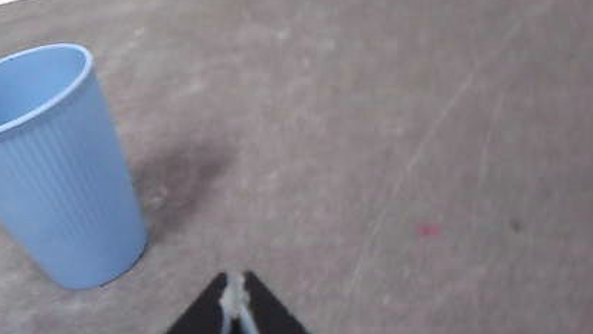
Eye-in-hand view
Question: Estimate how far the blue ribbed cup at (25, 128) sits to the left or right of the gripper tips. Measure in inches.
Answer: Left by 3.4 inches

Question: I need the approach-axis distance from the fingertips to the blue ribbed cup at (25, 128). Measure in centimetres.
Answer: 14.0 centimetres

